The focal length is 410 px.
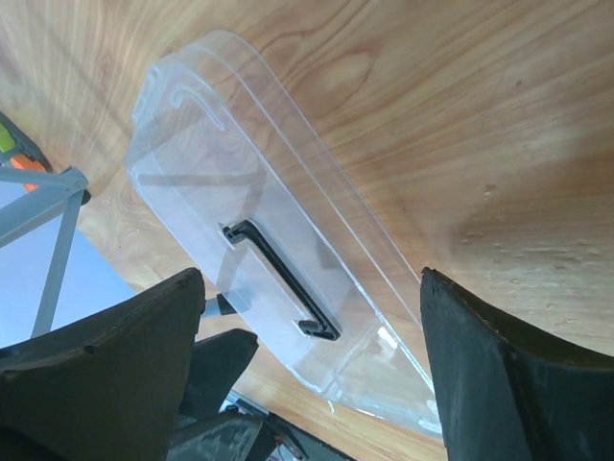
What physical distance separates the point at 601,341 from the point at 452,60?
0.102 m

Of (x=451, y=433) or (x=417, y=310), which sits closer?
(x=451, y=433)

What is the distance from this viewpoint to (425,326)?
0.442 feet

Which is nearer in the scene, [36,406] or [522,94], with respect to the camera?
[36,406]

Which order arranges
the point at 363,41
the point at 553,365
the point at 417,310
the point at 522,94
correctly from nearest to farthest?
1. the point at 553,365
2. the point at 522,94
3. the point at 363,41
4. the point at 417,310

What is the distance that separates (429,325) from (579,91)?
7.6cm

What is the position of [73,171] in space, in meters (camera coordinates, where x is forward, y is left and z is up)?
(0.350, 0.195, 0.049)

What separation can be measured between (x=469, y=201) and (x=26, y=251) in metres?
0.898

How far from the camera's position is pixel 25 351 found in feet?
0.254

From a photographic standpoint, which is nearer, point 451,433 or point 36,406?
point 36,406

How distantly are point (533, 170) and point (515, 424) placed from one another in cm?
6.8

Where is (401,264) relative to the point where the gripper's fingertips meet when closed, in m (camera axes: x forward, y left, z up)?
(0.027, -0.041, 0.002)

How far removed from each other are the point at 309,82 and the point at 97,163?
0.330 metres

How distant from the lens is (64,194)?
346 millimetres

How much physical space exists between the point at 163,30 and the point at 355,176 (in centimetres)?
11.0

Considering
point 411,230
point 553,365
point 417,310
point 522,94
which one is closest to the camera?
point 553,365

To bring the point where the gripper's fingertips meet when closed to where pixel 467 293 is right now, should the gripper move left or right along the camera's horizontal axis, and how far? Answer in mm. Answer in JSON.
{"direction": "right", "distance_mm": 44}

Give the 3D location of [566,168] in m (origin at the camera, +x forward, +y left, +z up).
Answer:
(0.102, -0.067, 0.016)

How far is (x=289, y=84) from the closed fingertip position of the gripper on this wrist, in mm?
72

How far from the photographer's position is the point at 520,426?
0.221 feet

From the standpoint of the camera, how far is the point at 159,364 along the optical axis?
11.1 centimetres

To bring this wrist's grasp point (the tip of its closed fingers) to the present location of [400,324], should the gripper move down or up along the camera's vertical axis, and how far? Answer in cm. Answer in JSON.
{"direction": "down", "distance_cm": 3.0}

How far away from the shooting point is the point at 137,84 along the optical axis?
0.236 metres

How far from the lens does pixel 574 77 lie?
0.089 meters

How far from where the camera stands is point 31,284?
808mm

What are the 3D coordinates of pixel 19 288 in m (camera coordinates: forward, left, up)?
(0.799, 0.545, -0.110)

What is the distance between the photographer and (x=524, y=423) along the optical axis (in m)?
0.066
